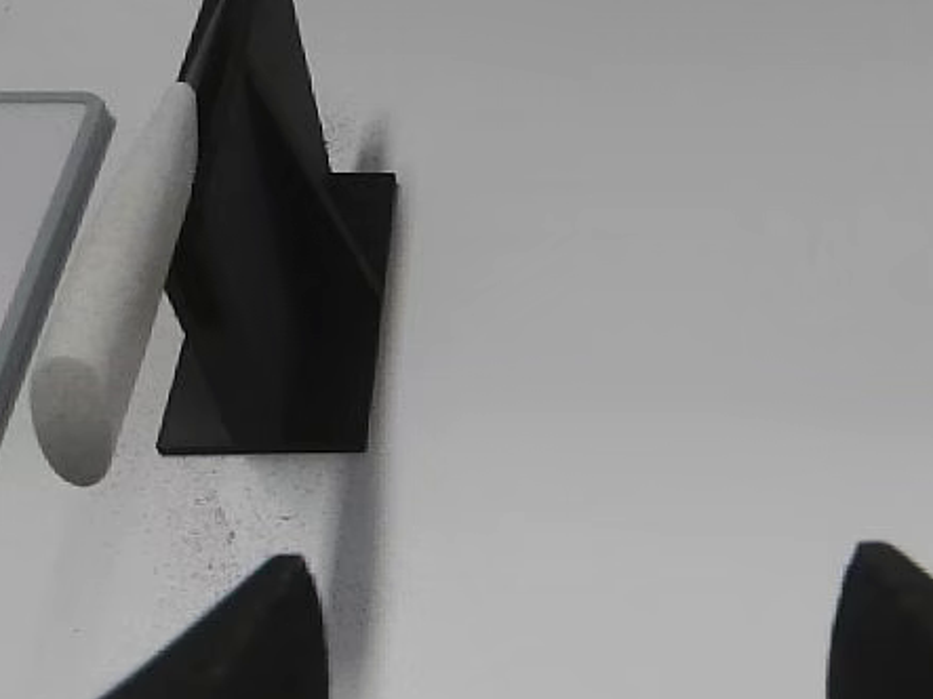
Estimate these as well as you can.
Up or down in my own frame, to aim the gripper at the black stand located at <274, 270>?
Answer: down
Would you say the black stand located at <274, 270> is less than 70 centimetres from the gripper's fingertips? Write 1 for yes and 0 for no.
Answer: 1
